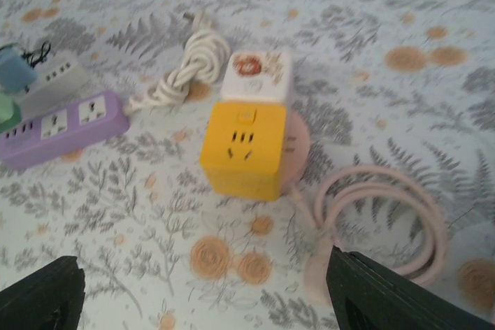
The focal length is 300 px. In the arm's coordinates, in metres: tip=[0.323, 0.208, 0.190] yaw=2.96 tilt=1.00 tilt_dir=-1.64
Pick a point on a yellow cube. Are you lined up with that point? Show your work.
Yellow cube: pixel (244, 140)
Going straight down, the gripper lands at: (252, 317)
Gap right in the image: about 0.008 m, ignoring height (the point only appears left of the landing spot because of the viewpoint)
Gap up in the image: about 0.112 m
Image right, in the arm's axes = (cos(yaw), sin(yaw)) = (cos(2.96), sin(2.96)) = (-0.984, 0.181)
Image up, in the arm's axes = (-sin(yaw), cos(yaw)) = (-0.181, -0.984)
Move = gap right * image right + gap up * image up = 0.008 * (-0.984, 0.181) + 0.112 * (-0.181, -0.984) = (-0.028, -0.109) m
New position = tip + move = (0.323, 0.208) + (-0.028, -0.109) = (0.295, 0.099) m
Length of the move = sqrt((-0.028)^2 + (-0.109)^2) = 0.113 m
Lined up (within 0.02 m)? 0.113 >= 0.02, so no
